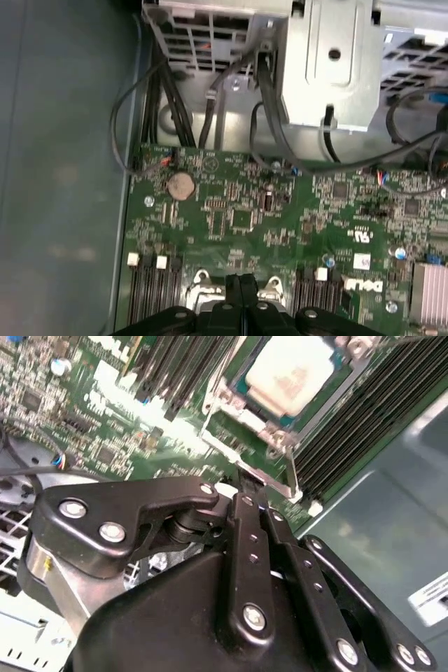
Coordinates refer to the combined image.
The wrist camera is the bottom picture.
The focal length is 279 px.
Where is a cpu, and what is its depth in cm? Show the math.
Position in the image: (290, 370)
Edges: (253, 351), (314, 396)
Size in the image = √((314 - 253)² + (396 - 351)²) = 76 px
Physical size ≈ 4.7 cm
Distance = focal length × physical size / size in the image = 279 × 4.7 / 76 = 17.3 cm
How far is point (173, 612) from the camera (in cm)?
6.1
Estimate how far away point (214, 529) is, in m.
0.119
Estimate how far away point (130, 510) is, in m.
0.081
